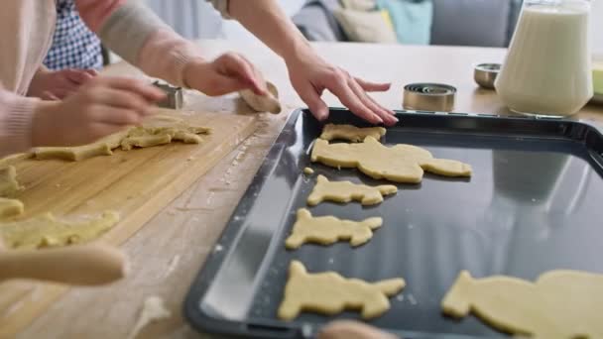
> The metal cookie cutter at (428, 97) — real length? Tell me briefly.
End to end, the metal cookie cutter at (428, 97) spans about 0.07 m.
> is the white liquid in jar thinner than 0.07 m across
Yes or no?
No
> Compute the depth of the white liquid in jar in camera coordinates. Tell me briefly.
From the lens, the white liquid in jar is about 1.21 m away.
